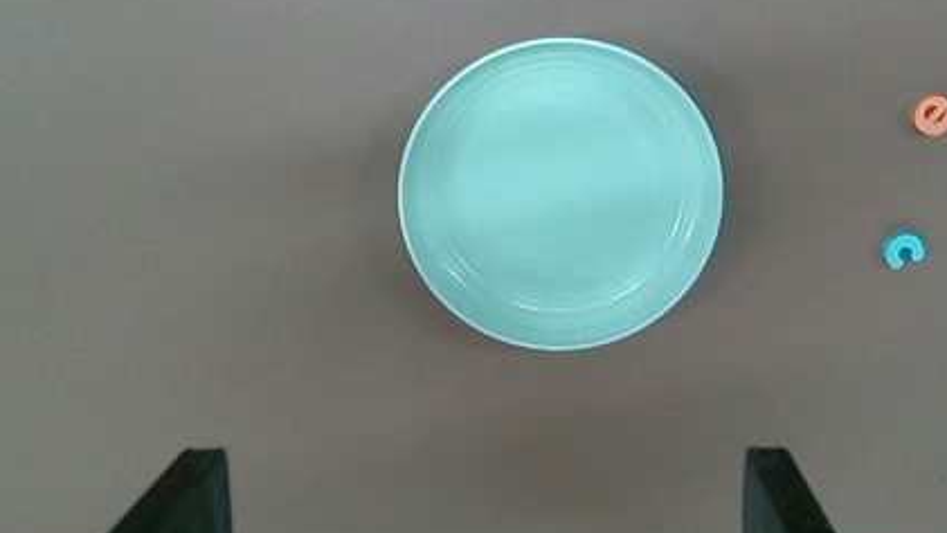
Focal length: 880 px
Operator: Compute the lateral displacement of the green plate at (x=561, y=183) from the center of the fingertips. Roughly is fine. Use a full sentence.
Robot: The TCP must translate sideways to align with the green plate at (x=561, y=183), by 2 cm right.
Operator: How far forward, along the gripper's axis, is the green plate at (x=561, y=183) from the tips of the jaws? Roughly is fine. Use a full sentence.
Robot: The along-axis distance from the fingertips to the green plate at (x=561, y=183) works out to 39 cm.
